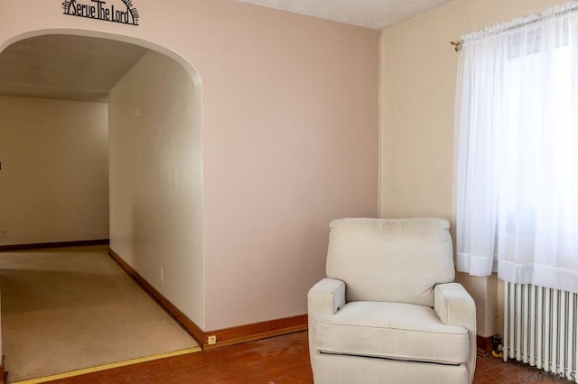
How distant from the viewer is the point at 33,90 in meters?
6.63

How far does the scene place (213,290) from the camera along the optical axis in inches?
122

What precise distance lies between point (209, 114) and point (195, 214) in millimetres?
739

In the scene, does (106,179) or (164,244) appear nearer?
(164,244)

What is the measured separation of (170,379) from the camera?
2631 mm

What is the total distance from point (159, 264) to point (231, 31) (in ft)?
7.56

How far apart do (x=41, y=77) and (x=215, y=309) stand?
14.4 ft

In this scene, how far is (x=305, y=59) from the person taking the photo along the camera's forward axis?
11.3 ft

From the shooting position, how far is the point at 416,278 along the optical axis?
2727 millimetres

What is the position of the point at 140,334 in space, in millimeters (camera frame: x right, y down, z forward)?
(-1137, 1096, 3373)

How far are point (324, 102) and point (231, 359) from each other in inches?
80.4

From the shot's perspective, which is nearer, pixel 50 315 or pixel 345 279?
pixel 345 279

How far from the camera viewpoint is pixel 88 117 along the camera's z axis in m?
7.72

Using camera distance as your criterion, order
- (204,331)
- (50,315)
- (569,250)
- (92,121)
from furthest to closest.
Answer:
1. (92,121)
2. (50,315)
3. (204,331)
4. (569,250)

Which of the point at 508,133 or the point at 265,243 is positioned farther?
the point at 265,243

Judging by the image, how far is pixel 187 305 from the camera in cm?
348

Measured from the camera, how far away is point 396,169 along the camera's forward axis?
144 inches

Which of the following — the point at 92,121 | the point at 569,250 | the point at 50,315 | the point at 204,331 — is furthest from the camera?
the point at 92,121

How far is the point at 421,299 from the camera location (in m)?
2.70

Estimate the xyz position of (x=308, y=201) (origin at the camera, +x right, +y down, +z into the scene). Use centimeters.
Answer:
(15, 8, 349)

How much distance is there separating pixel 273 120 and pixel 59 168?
5679 millimetres

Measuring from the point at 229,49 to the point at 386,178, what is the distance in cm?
168

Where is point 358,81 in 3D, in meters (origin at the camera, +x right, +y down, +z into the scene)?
(0.59, -0.93, 3.69)
